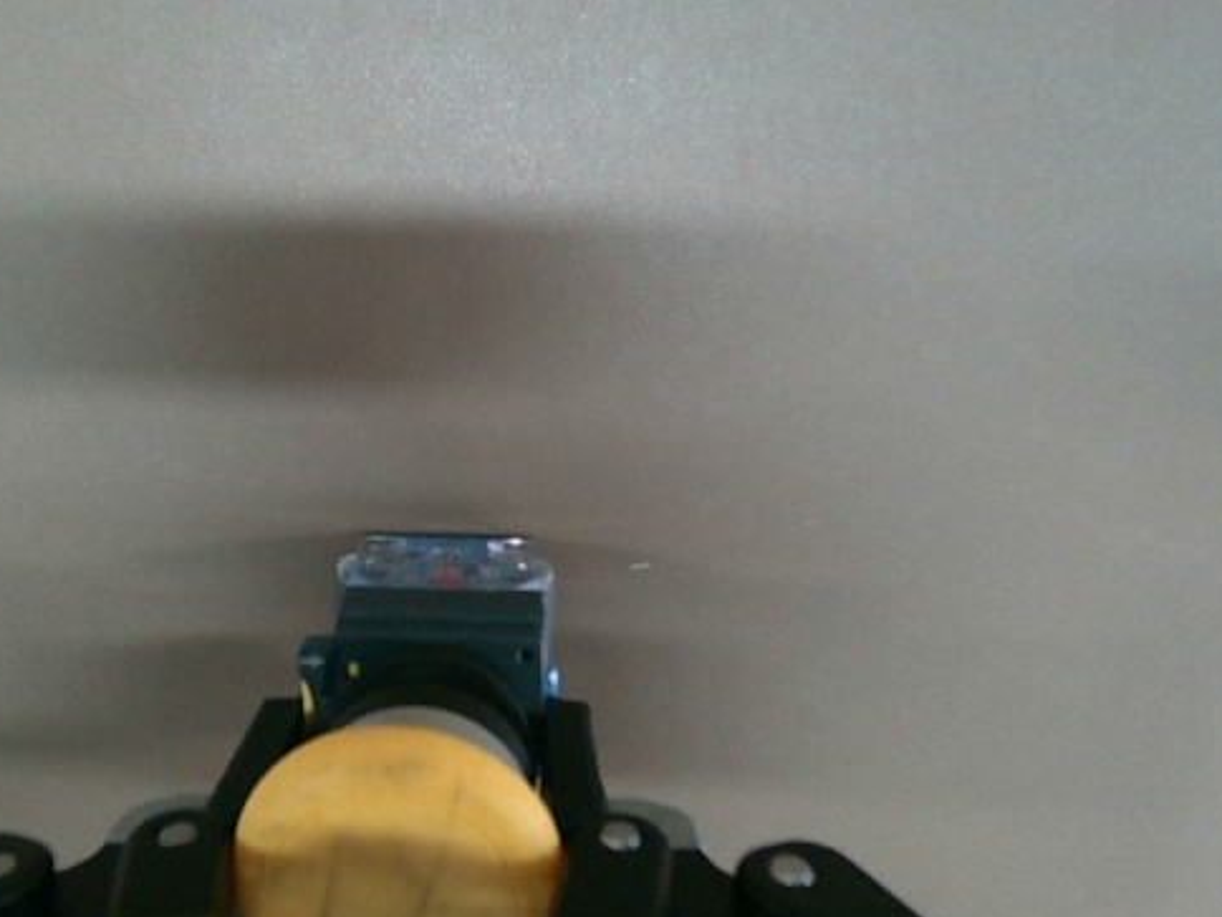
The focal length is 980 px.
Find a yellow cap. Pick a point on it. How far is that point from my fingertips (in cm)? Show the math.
Where the fingertips would meet: at (429, 761), depth ≈ 16.4 cm
Yellow cap: at (395, 855), depth ≈ 11.0 cm
Forward = object depth − fingertip depth = 11.0 − 16.4 = -5.4 cm
Right of the fingertips ≈ 0.0 cm
Down from the fingertips ≈ -0.9 cm
Straight-line distance = √(forward² + right² + down²) = √((-5.4)² + 0.0² + (-0.9)²) = 5.5 cm
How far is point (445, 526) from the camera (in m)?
0.18
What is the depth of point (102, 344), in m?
0.17
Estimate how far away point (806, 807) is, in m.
0.20
